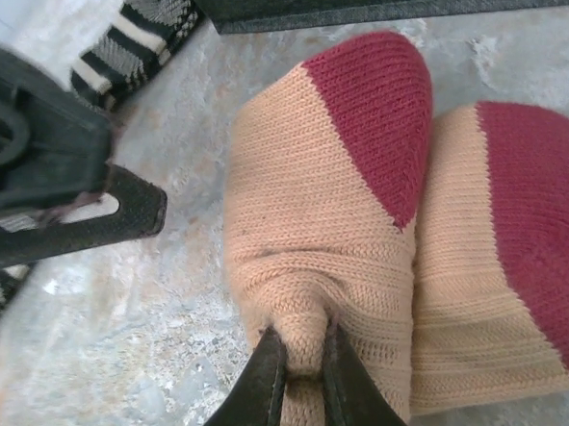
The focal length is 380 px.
Q1. the black striped sock at x=143, y=19 or the surface at x=460, y=90 nearer to camera
1: the black striped sock at x=143, y=19
2: the surface at x=460, y=90
A1. 2

Q2. how far the black striped sock at x=143, y=19 from the surface at x=460, y=90
1: 7.1cm
2: 23.6cm
3: 10.5cm
4: 15.8cm
A2. 2

Q3. Which sits in front relative to the camera, the surface at x=231, y=395 or the surface at x=380, y=310?
1: the surface at x=231, y=395
2: the surface at x=380, y=310
A3. 1

Q4. does the surface at x=160, y=316 exceed 9cm in distance from the camera
1: Yes
2: No
A4. 1

Q5. How far does the surface at x=466, y=174 lie from the point of view of this shot?
1: 42.8cm
2: 20.4cm
3: 9.7cm
A5. 3

Q6. Please determine how far apart the surface at x=507, y=60 and the surface at x=380, y=310 are.
1: 10.7cm
2: 5.1cm
3: 7.4cm
4: 15.5cm
A6. 1

